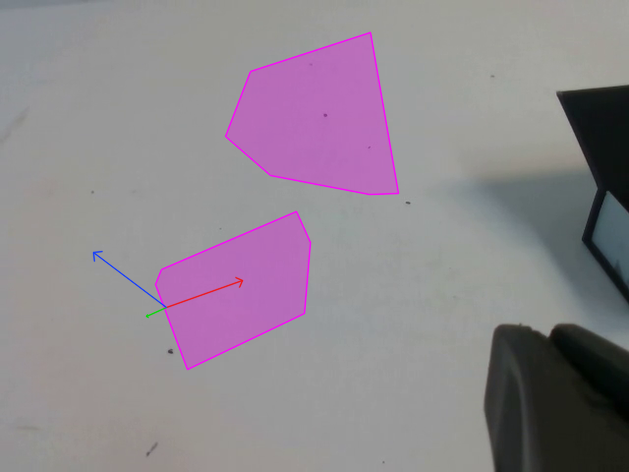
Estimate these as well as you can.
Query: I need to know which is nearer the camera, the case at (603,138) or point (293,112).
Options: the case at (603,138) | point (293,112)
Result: the case at (603,138)
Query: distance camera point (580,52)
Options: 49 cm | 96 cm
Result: 49 cm
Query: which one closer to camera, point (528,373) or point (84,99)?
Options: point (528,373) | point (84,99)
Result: point (528,373)
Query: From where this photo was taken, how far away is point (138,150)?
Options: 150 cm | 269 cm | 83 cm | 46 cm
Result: 46 cm
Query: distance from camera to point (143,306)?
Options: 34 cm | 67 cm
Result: 34 cm
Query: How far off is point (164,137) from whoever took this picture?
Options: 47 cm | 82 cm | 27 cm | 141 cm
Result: 47 cm
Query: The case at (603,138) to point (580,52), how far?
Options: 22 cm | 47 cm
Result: 22 cm
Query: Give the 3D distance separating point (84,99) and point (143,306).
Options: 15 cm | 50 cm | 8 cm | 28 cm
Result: 28 cm
